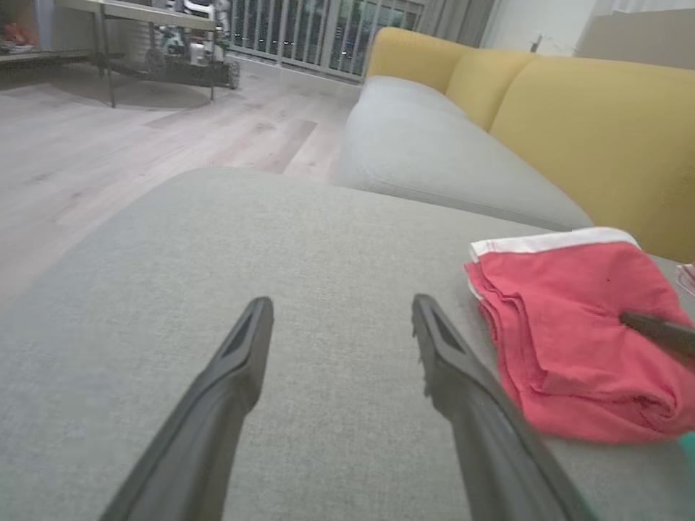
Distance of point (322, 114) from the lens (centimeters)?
275.2

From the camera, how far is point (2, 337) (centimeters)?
21.1

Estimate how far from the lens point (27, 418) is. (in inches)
6.8

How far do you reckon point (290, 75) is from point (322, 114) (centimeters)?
135.4

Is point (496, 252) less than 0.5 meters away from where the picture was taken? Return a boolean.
True

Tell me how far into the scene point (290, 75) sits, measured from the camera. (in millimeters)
3751

